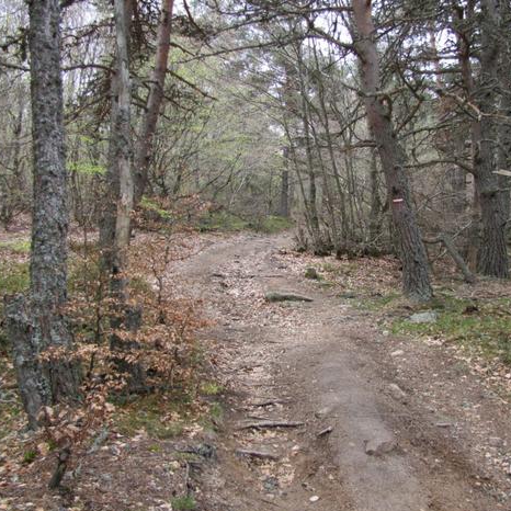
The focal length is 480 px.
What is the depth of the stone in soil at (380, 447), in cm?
540.6
